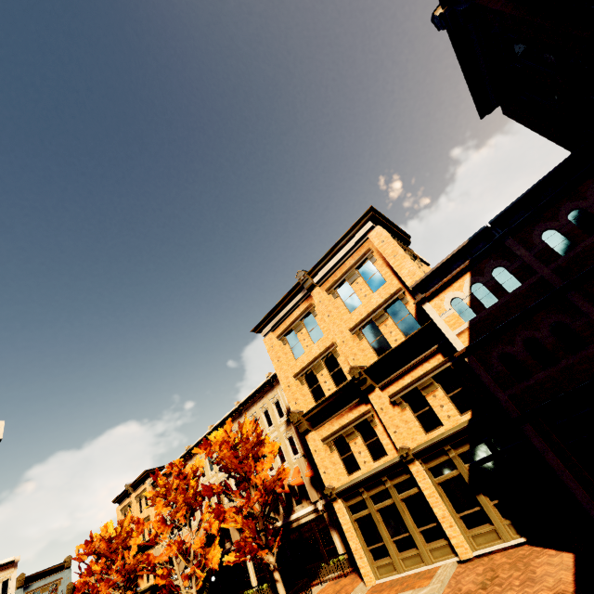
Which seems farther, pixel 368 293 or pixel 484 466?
pixel 368 293

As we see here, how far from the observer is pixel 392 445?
564 inches

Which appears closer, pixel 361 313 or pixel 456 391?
pixel 456 391

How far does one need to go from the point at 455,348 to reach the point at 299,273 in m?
9.85

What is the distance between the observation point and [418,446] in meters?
13.2

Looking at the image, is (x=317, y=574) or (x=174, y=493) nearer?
(x=317, y=574)

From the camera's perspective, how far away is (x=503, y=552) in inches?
426

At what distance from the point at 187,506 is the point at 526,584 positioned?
21.3 metres

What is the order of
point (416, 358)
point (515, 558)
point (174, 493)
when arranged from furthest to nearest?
1. point (174, 493)
2. point (416, 358)
3. point (515, 558)

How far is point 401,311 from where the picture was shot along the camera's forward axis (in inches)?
598

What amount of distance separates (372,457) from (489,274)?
33.7 feet

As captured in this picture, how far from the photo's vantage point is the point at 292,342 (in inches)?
778

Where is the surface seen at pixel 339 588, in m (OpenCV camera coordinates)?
(2.21, 15.30, 15.57)

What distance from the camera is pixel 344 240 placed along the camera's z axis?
57.7 feet

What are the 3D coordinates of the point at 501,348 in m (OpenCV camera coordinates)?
(7.88, 1.98, 11.44)

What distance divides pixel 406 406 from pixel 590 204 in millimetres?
10515

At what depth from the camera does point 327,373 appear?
1739 centimetres

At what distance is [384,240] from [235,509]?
17.7m

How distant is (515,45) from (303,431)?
19.3 metres

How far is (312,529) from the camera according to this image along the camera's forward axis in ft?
69.3

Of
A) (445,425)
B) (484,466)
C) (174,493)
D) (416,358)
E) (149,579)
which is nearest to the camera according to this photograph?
(484,466)

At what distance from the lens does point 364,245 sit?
1719cm

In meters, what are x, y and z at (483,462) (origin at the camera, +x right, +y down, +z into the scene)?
(7.37, 6.56, 11.77)
